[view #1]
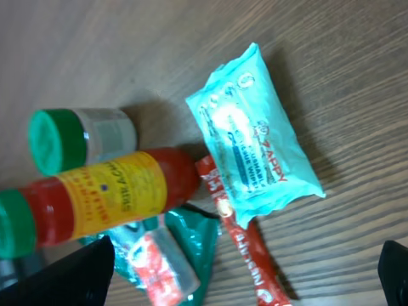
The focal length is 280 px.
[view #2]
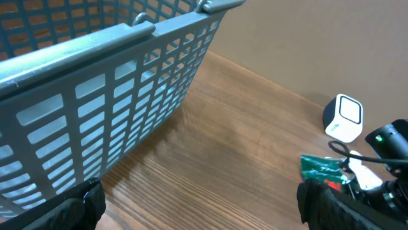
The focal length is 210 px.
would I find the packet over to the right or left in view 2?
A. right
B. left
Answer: A
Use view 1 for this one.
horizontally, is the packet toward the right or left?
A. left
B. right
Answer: B
